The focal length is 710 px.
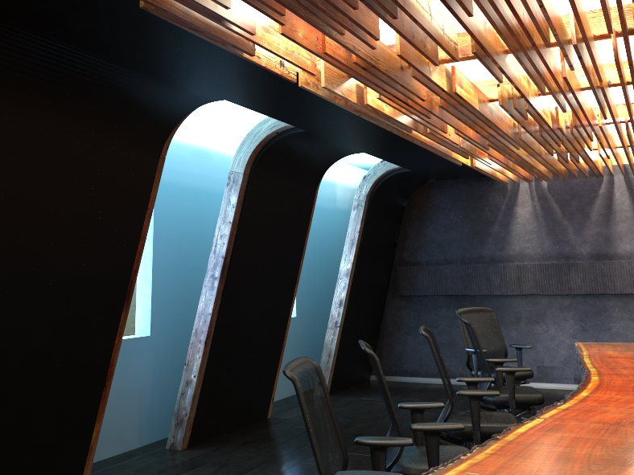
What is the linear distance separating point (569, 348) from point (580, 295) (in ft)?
2.48

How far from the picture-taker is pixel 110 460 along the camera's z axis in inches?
275

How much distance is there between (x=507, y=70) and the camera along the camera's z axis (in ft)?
15.2

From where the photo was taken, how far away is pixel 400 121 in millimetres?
6060

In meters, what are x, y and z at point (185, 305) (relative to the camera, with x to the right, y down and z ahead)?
(-1.48, 0.74, 8.19)

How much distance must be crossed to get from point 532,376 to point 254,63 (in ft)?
17.6

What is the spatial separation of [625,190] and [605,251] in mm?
925

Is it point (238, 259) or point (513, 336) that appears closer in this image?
point (238, 259)

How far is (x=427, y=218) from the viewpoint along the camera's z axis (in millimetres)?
11415

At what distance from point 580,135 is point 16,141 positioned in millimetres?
5125

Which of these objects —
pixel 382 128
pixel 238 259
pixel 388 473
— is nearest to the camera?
pixel 388 473

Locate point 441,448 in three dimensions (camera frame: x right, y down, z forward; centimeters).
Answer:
(76, 127, 464)

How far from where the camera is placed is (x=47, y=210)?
4964 mm

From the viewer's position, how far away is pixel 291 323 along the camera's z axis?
10.5 meters

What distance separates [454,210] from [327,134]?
4.59 m

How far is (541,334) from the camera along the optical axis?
34.9 feet

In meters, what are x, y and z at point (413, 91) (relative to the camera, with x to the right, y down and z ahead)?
(0.71, -1.06, 5.05)

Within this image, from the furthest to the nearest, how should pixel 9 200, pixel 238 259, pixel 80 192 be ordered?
pixel 238 259 → pixel 80 192 → pixel 9 200

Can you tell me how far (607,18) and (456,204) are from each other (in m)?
7.66

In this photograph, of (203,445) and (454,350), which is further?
(454,350)

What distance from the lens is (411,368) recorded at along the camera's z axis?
11.5 meters

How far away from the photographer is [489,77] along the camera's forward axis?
707cm

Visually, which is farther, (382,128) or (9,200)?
(382,128)
